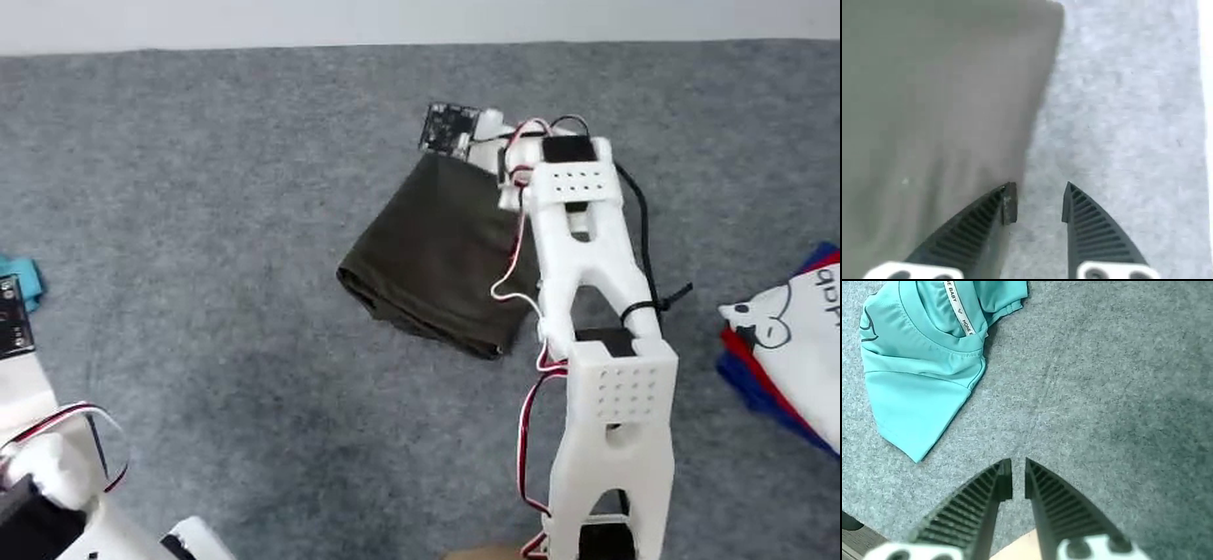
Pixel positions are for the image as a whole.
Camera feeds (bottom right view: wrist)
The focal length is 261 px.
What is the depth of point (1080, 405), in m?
0.267
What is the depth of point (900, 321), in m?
0.274
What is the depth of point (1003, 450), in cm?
27.9
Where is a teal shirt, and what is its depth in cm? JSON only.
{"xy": [918, 380], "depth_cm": 30.7}
